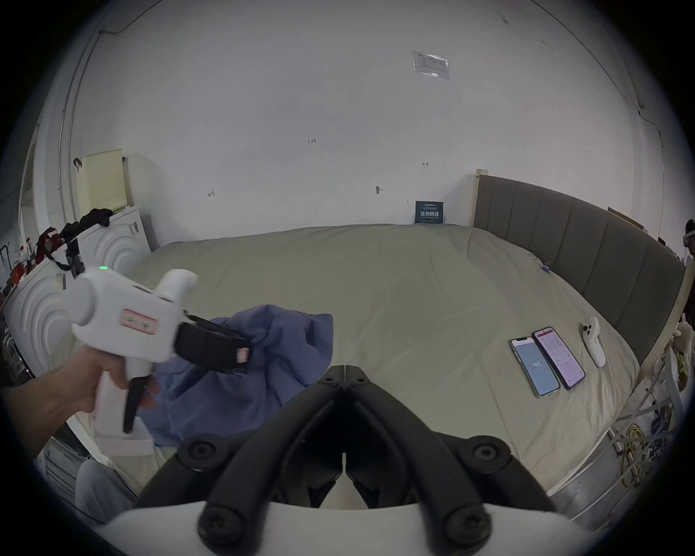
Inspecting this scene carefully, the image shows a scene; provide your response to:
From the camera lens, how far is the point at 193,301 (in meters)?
0.475

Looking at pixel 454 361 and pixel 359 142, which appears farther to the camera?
pixel 359 142

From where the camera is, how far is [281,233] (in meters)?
0.972

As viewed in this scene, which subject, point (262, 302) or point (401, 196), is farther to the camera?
point (401, 196)

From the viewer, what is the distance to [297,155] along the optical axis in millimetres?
921

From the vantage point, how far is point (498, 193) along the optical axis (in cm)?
76.8

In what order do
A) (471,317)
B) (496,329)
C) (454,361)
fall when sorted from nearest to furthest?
1. (454,361)
2. (496,329)
3. (471,317)

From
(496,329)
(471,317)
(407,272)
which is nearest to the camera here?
(496,329)

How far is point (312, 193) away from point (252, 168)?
36.6 centimetres

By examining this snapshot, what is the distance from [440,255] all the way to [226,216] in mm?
1145

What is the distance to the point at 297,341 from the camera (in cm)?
28.0

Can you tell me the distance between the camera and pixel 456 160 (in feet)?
3.066

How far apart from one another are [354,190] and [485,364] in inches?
38.70

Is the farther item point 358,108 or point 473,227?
point 473,227

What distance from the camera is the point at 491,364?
0.292 meters

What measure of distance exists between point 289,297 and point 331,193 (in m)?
0.734

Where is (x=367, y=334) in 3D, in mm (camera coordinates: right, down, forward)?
(38, 107, 383)

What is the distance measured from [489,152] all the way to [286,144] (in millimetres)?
1174

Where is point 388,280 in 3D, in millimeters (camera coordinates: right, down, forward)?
(110, 5, 543)

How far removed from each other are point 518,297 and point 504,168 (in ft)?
3.425

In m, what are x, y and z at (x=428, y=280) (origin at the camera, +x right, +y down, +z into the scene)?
(0.220, 0.005, 0.532)

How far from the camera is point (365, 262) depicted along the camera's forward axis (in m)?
0.643

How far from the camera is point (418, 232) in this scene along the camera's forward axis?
2.936ft
